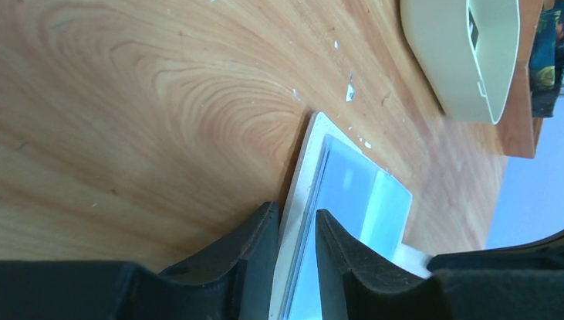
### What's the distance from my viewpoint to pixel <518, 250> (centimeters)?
I'd estimate 24 cm.

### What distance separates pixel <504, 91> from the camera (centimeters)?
The camera is 32 cm from pixel <504, 91>.

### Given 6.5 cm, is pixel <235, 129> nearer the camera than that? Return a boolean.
false

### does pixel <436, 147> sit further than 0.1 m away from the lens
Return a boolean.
true

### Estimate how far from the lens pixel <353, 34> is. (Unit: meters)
That's 0.18 m.

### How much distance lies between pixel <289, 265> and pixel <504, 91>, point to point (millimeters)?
Around 285 mm.

